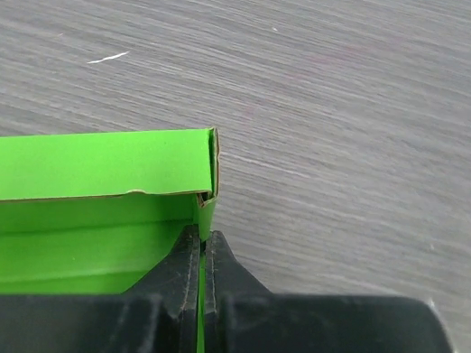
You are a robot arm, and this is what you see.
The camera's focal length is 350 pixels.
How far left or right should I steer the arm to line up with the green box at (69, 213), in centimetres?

left 5.8

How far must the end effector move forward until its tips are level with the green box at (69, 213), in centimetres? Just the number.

1.0

